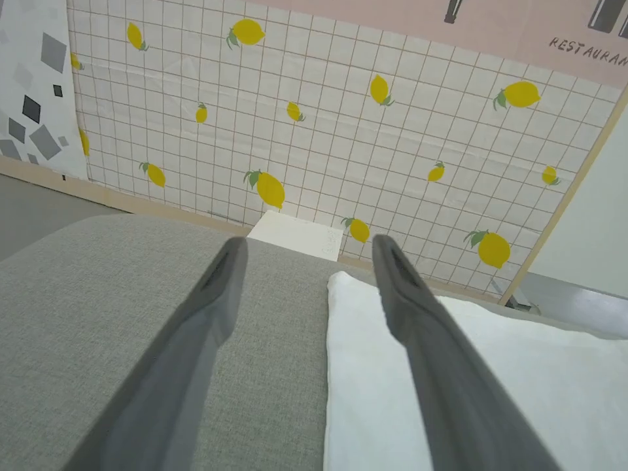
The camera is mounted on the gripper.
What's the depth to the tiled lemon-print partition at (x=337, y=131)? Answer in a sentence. Its depth is about 781 millimetres.
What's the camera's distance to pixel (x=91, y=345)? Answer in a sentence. Pixel (x=91, y=345) sits about 216 millimetres away.
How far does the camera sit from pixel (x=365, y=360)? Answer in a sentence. The camera is 243 millimetres from pixel (x=365, y=360).
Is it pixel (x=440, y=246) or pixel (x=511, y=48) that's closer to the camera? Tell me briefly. Closer: pixel (x=511, y=48)
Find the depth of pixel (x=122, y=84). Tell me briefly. 810 millimetres.
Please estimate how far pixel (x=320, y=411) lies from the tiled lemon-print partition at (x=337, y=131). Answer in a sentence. That's roughly 683 millimetres.
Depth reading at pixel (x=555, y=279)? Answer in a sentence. That's 1069 millimetres.
